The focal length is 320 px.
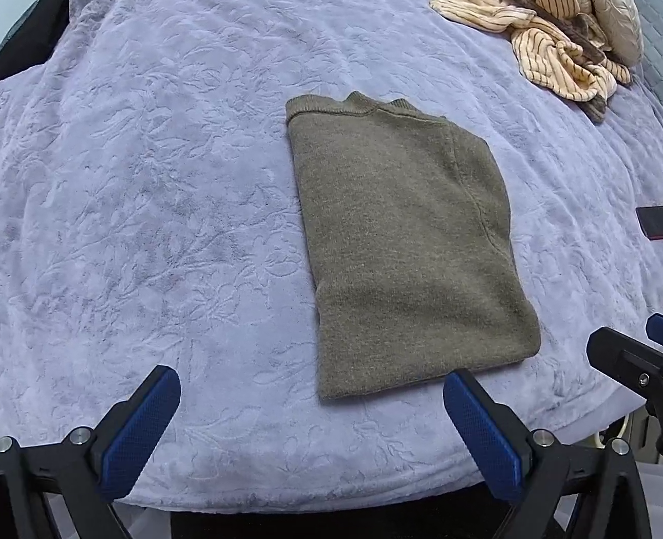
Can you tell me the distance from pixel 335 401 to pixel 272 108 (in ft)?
0.929

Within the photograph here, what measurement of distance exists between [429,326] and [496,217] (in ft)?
0.420

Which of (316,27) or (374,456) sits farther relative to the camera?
(316,27)

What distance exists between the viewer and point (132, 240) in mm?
238

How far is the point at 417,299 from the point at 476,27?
572mm

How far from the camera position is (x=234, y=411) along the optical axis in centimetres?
21.4

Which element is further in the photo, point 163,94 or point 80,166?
point 163,94

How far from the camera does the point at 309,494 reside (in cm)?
20.5

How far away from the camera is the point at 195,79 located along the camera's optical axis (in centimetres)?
29.0

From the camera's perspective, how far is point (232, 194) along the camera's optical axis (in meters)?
0.265

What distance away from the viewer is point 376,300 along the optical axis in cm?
21.8

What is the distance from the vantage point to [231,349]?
230 mm

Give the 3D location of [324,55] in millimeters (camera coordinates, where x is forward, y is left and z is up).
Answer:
(327, 4, 264)

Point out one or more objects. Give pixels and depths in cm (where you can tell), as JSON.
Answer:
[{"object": "pale cushion", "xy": [613, 12]}, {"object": "lavender embossed blanket", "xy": [153, 215], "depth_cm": 24.7}]

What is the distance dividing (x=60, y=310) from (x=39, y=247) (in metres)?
0.077

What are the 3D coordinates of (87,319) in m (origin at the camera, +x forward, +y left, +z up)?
(0.212, 0.210, -0.043)

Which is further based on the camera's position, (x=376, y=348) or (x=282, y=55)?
(x=282, y=55)

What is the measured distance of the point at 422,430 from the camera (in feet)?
0.751
